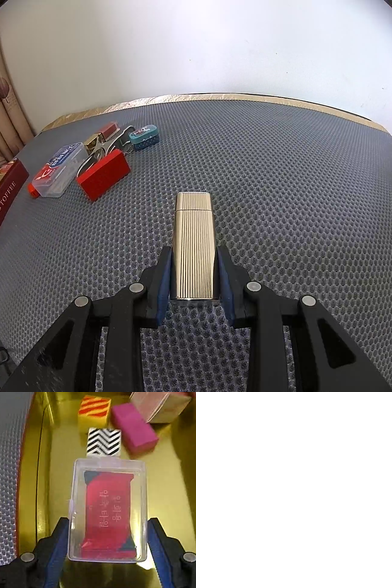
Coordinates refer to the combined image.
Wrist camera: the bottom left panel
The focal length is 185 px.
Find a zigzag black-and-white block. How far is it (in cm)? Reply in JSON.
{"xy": [104, 442], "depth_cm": 15.7}
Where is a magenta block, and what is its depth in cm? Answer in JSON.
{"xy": [135, 430], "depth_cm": 19.0}
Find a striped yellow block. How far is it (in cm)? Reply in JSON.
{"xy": [95, 410], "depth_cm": 17.6}
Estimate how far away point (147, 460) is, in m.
0.191
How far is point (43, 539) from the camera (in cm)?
8.8
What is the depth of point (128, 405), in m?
0.203
